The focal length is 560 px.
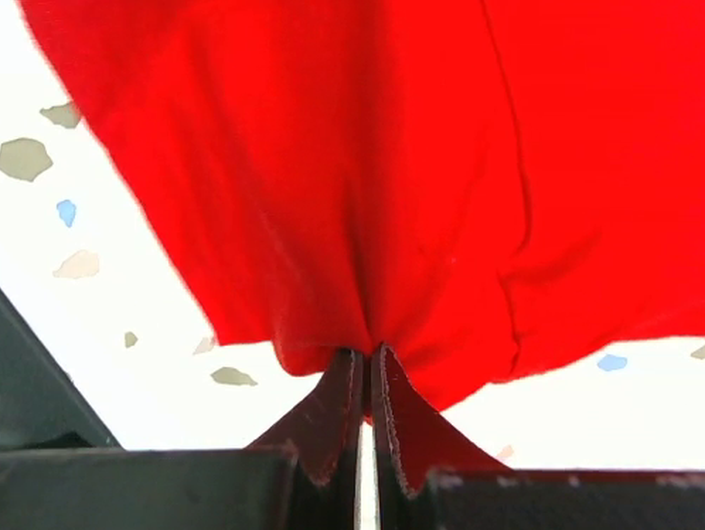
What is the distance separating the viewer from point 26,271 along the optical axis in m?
0.202

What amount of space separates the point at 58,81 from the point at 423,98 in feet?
0.359

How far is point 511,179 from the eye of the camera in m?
0.191

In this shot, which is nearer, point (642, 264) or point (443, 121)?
point (443, 121)

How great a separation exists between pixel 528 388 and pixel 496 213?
9.4 centimetres

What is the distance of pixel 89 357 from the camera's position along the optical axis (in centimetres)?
22.4

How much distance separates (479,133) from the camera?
0.182m

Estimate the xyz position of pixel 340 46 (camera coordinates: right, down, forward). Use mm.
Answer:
(-3, -63, 163)

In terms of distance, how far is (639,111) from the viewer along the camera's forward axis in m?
0.179

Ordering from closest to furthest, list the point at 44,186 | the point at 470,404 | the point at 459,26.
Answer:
the point at 459,26 → the point at 44,186 → the point at 470,404

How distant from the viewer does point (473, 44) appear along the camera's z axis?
0.167 metres

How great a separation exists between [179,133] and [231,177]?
0.020 metres

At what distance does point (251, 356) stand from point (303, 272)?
0.070 metres

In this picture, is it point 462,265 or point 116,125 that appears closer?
point 116,125

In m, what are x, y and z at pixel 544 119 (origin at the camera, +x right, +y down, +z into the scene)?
(0.063, -0.047, 0.181)

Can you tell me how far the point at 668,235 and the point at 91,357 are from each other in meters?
0.228

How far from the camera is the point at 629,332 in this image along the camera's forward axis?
0.224 meters

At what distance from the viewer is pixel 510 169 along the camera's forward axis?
0.190 meters

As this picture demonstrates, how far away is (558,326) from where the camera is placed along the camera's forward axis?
0.220 m

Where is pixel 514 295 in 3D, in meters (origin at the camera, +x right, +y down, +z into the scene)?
(0.063, 0.012, 0.213)

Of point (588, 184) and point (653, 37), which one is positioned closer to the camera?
point (653, 37)

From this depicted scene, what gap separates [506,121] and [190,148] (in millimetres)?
101

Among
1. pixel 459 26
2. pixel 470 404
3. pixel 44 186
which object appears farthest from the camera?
pixel 470 404
